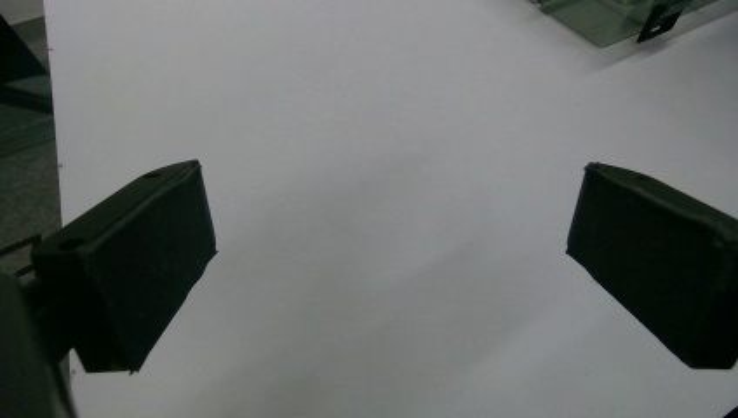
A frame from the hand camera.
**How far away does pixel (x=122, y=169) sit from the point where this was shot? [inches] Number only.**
7.8

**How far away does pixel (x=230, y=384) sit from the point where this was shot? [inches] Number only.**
5.5

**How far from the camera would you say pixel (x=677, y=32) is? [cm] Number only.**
25.8

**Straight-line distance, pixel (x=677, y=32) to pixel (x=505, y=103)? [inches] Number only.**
5.9

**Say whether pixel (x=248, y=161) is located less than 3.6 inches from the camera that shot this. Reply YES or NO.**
NO

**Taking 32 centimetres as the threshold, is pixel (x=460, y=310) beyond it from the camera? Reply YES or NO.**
NO

